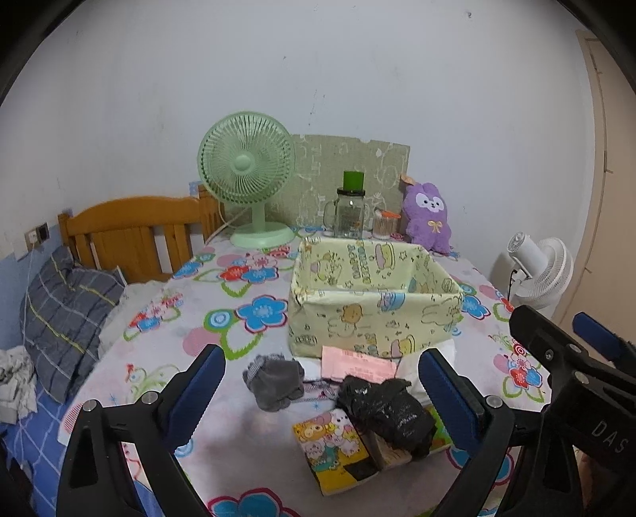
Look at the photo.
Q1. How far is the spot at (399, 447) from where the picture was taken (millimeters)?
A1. 156 millimeters

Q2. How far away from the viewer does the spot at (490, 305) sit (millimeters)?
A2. 398 millimeters

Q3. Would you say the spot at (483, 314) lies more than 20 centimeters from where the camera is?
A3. yes

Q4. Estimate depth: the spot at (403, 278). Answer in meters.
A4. 0.389 meters

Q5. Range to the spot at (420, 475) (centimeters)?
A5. 15.2 centimeters

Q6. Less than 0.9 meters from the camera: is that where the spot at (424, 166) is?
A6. yes

